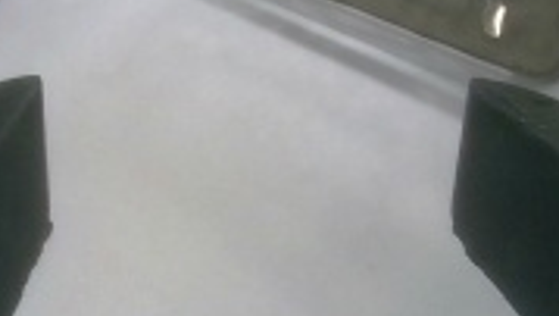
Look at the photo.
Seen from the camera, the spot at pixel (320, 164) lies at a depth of 23.0 cm.
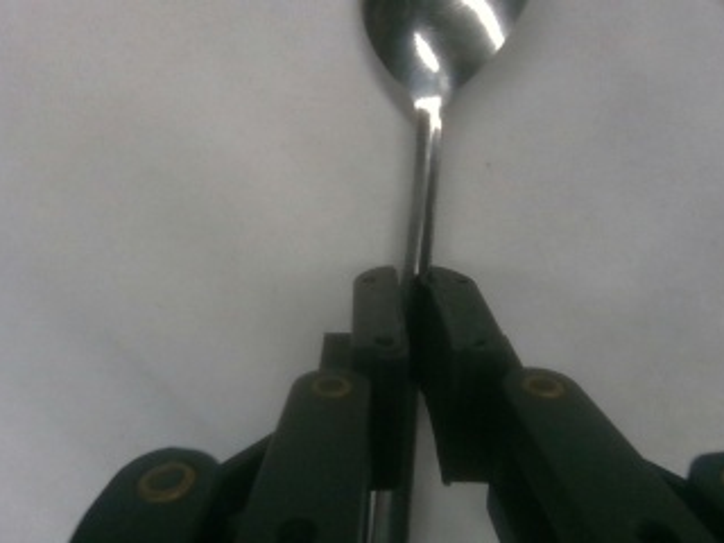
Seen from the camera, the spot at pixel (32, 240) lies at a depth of 11.6 cm.
